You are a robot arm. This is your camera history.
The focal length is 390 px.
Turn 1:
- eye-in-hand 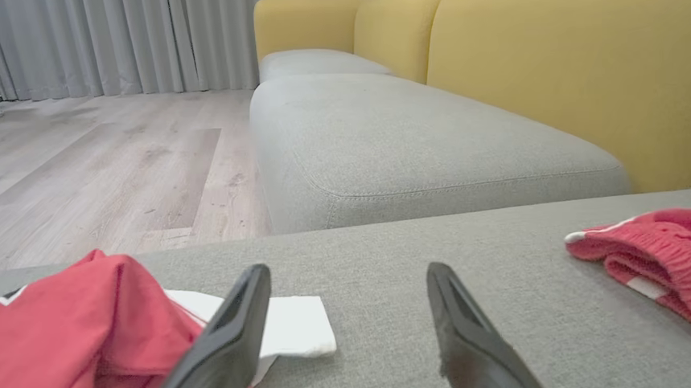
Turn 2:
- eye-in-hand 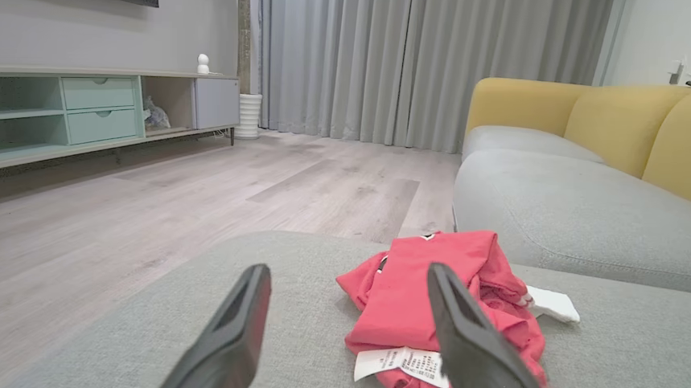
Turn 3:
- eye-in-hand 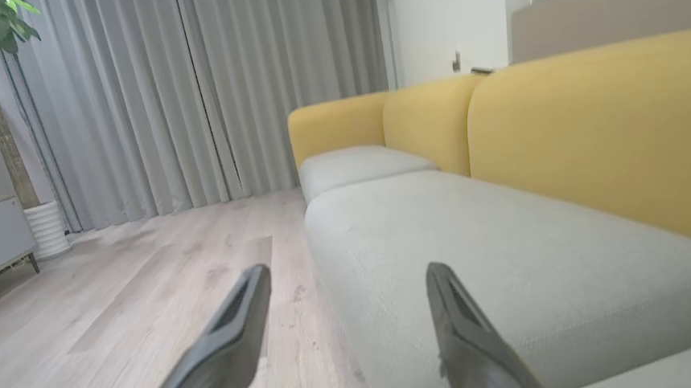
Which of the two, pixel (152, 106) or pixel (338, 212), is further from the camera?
pixel (152, 106)
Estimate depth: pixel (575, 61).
40.3 inches
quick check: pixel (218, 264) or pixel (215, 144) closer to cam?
pixel (218, 264)
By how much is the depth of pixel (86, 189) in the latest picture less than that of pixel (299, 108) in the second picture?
27.0 inches
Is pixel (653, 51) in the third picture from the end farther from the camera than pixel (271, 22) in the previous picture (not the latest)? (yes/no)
no
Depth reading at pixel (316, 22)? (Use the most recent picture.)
132.7 inches
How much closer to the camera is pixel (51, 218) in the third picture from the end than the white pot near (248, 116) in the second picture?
81.5 inches
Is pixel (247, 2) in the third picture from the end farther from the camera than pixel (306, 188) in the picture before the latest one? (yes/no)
yes
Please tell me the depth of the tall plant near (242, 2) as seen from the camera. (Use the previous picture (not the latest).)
122.9 inches
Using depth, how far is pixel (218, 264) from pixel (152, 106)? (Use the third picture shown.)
76.1 inches
